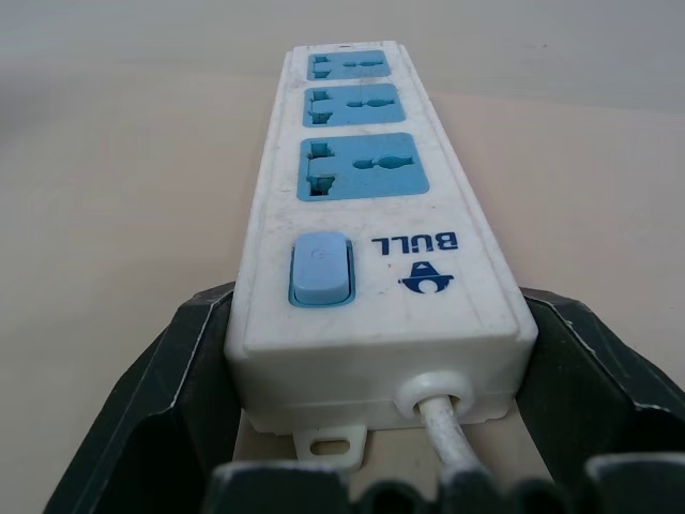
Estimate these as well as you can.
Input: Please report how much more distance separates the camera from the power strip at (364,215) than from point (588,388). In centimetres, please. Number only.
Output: 3.2
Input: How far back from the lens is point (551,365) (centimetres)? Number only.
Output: 7.1
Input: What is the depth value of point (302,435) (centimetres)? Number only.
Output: 8.6
